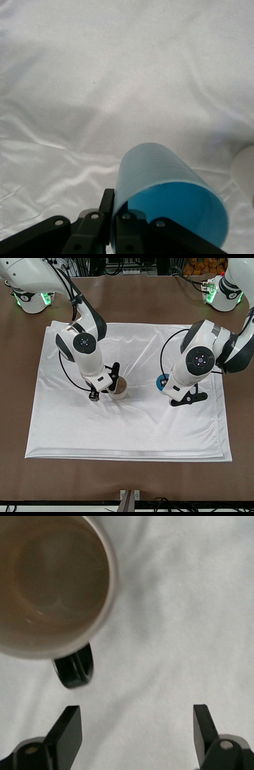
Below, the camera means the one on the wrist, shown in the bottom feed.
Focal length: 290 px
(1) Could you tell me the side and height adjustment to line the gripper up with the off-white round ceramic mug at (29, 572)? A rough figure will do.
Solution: left 90 mm, up 82 mm
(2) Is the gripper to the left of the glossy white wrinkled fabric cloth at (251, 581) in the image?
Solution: yep
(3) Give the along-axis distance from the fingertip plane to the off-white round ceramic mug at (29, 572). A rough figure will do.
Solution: around 76 mm
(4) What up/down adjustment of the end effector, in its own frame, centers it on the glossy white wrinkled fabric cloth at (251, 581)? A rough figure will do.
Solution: up 75 mm
